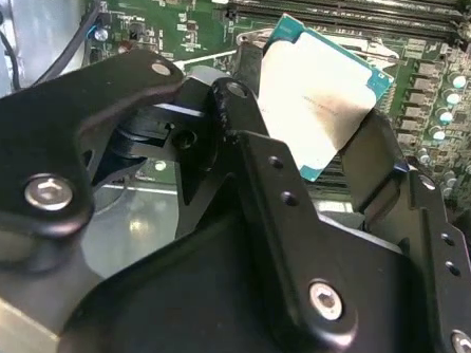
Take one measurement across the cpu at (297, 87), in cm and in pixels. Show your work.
Physical span ≈ 4.3 cm
Edge pixels: (262, 59), (354, 133)
Apparent span = √((354 − 262)² + (133 − 59)²) = 118 px
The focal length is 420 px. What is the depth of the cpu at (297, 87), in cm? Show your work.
Depth = focal length × physical span ÷ apparent span = 420 × 4.3 ÷ 118 = 15.3 cm
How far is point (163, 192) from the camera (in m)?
0.310
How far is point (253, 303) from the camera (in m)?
0.065
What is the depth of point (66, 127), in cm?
7.4
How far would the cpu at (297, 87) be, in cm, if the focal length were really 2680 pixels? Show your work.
Depth = focal length × physical span ÷ apparent span = 2680 × 4.3 ÷ 118 = 97.7 cm
